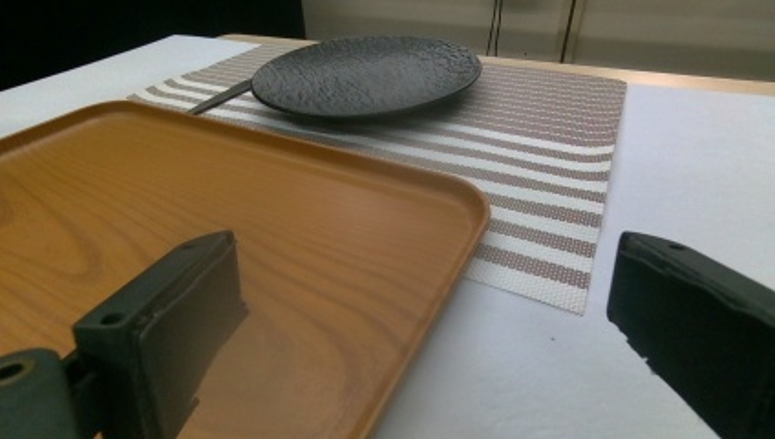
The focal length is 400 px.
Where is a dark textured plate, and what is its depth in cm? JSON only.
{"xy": [362, 77], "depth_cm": 38.3}
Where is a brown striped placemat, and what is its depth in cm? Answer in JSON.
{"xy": [520, 138], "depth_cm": 28.8}
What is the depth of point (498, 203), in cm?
23.1
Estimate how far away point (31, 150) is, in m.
0.320
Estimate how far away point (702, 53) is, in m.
1.065
